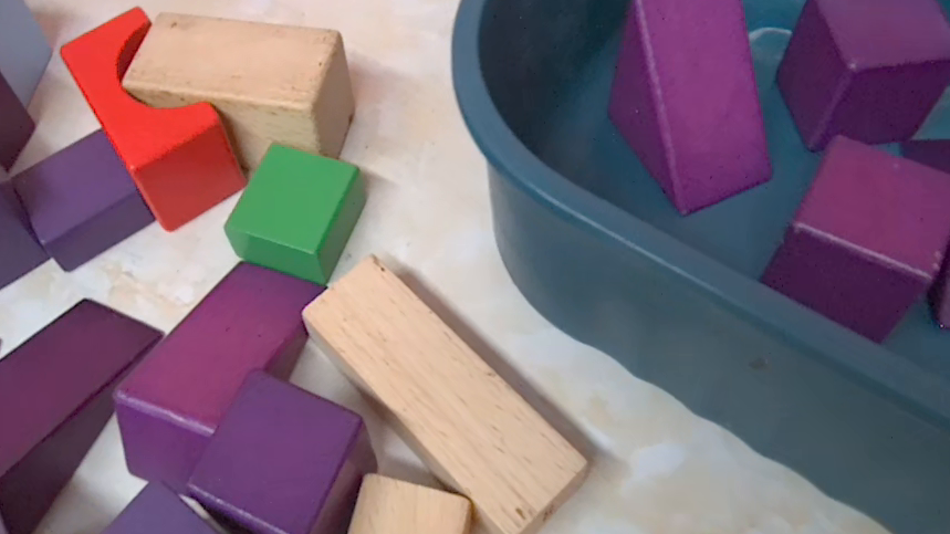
Judging by the image, how wide do you think the green block at <303, 200> is in millimeters? No need to be exact.
32
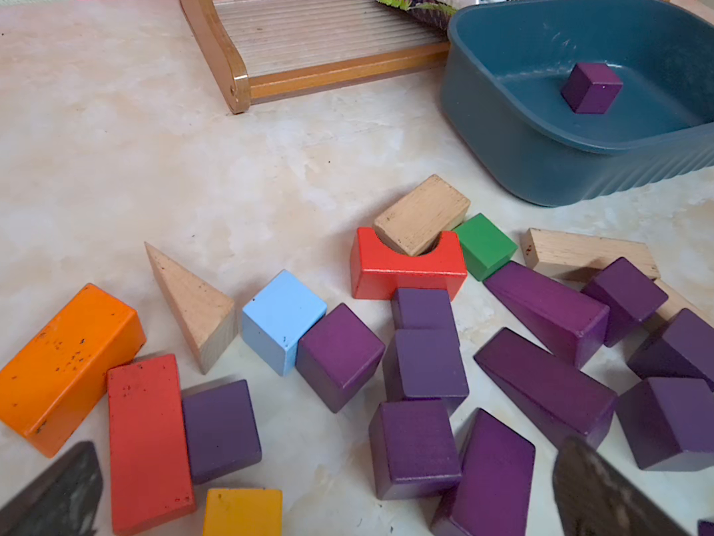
Judging by the image, how wide do you think the orange block at <52, 382> is in millimeters? No need to be exact.
37
